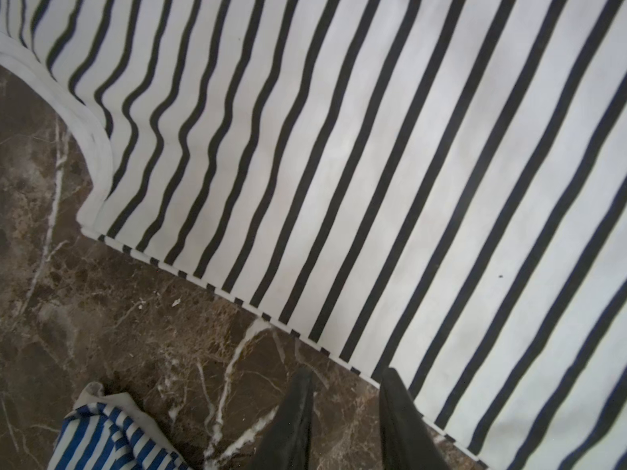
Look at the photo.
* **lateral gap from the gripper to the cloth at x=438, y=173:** 1.7 inches to the right.
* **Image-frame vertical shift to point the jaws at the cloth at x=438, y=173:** Up.
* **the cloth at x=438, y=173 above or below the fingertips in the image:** Above.
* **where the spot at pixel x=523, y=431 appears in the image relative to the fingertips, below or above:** Below.
